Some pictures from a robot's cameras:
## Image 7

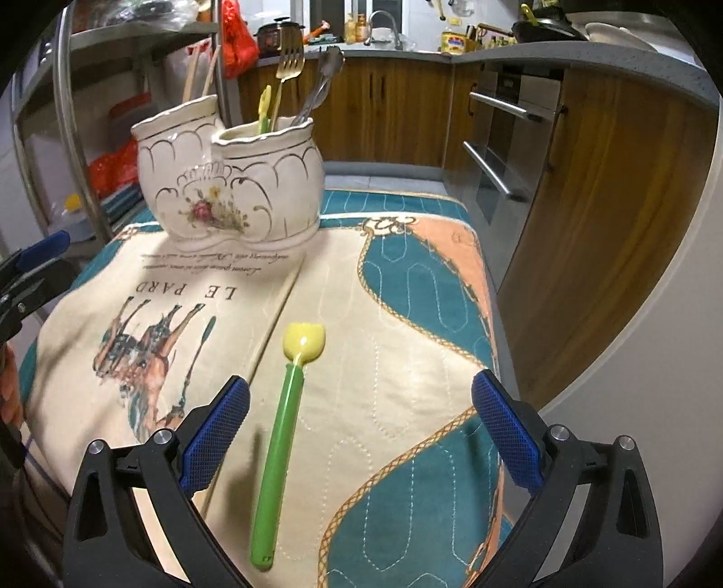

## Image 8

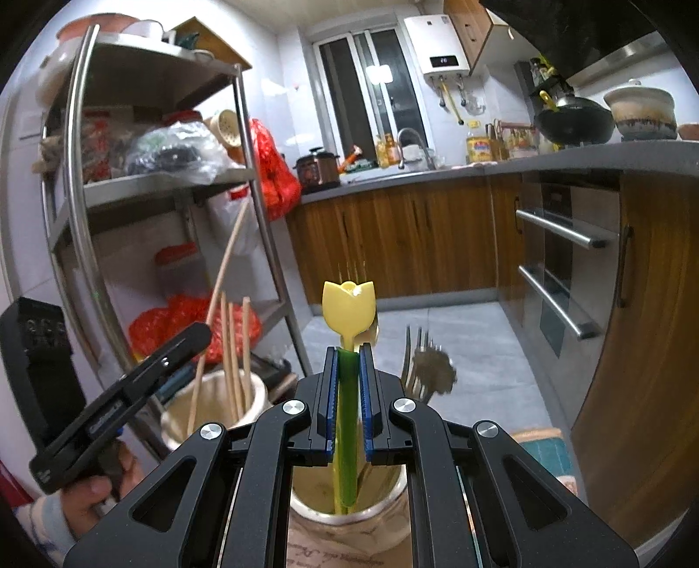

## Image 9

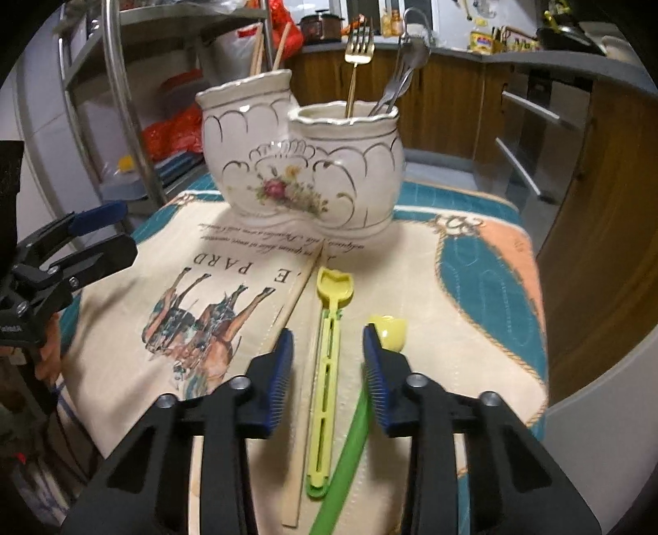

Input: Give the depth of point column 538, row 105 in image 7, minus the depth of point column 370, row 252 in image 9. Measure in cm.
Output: 22.1 centimeters
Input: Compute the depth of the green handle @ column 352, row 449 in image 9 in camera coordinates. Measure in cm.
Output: 9.7 centimeters
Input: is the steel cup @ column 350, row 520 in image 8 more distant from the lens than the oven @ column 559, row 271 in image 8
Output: No
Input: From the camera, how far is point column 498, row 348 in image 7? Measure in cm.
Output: 69.3 centimeters
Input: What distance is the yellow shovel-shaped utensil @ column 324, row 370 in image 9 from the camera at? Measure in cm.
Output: 12.9 centimeters
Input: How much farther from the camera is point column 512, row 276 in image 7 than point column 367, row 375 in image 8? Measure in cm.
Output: 54.5 centimeters
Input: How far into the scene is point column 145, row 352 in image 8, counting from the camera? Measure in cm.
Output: 47.1 centimeters
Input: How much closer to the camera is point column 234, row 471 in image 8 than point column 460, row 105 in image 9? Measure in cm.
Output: 102.2 centimeters
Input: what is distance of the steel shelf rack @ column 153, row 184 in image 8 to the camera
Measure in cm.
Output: 38.5 centimeters
